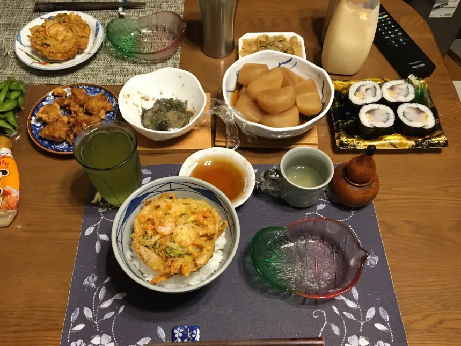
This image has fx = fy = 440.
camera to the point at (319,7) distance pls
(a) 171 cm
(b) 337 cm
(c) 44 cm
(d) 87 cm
(d)

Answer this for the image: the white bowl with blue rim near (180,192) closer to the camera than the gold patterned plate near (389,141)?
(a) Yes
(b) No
(a)

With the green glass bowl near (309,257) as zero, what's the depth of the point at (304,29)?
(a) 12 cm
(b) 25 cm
(b)

